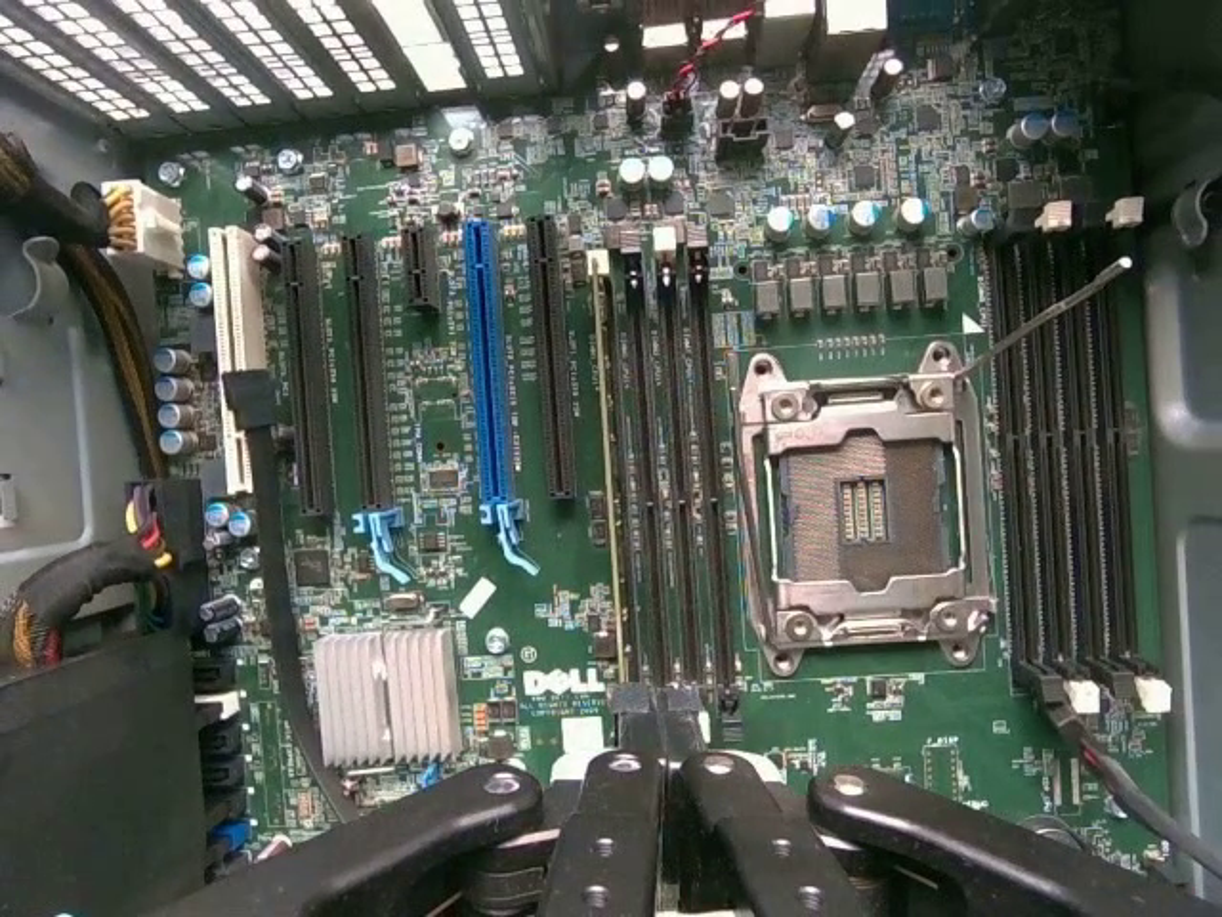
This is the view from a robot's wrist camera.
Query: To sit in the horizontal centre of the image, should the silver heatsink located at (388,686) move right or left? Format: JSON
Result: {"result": "right"}
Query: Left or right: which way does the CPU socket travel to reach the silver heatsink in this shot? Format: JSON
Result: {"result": "left"}
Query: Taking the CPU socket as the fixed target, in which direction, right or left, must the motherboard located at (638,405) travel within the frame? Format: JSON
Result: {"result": "right"}
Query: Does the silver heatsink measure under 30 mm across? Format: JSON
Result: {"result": false}
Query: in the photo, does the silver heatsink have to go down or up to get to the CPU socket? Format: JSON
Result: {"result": "up"}
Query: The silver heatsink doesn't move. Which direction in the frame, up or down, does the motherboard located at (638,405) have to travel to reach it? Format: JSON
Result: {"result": "down"}
